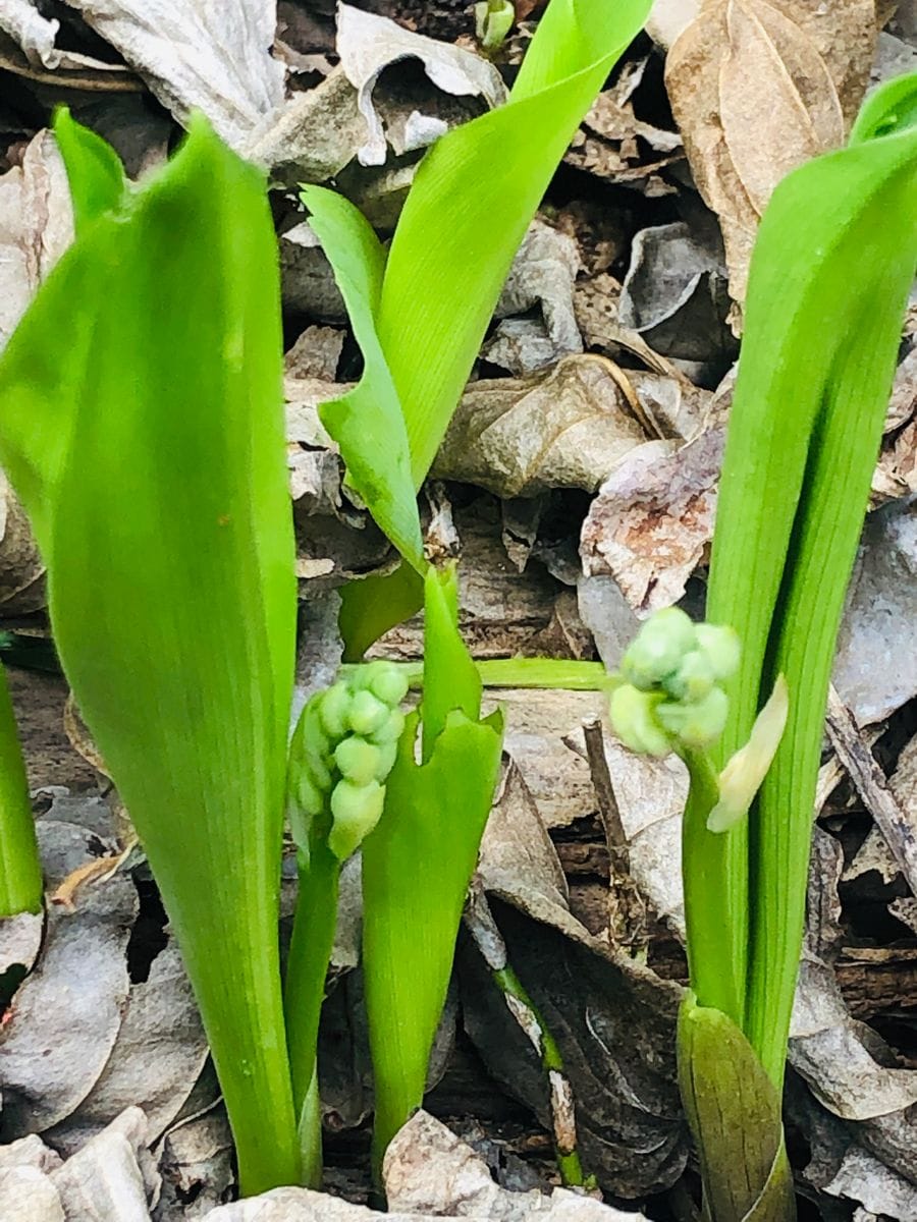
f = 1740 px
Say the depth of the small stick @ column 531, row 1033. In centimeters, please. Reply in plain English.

Roughly 27.1 cm from the viewpoint.

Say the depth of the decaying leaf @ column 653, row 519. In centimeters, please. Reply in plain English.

Roughly 31.0 cm from the viewpoint.

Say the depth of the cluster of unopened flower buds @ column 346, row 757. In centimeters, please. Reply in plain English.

Roughly 21.9 cm from the viewpoint.

